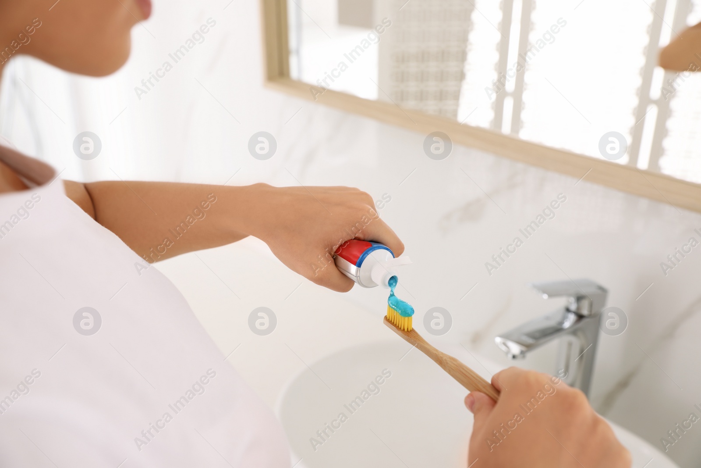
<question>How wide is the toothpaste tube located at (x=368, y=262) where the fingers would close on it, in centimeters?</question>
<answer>It measures about 3.3 cm.</answer>
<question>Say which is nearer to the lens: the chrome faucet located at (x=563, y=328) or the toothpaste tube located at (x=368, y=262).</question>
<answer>That would be the toothpaste tube.</answer>
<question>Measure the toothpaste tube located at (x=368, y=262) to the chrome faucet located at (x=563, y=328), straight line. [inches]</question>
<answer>They're about 10.0 in apart.</answer>
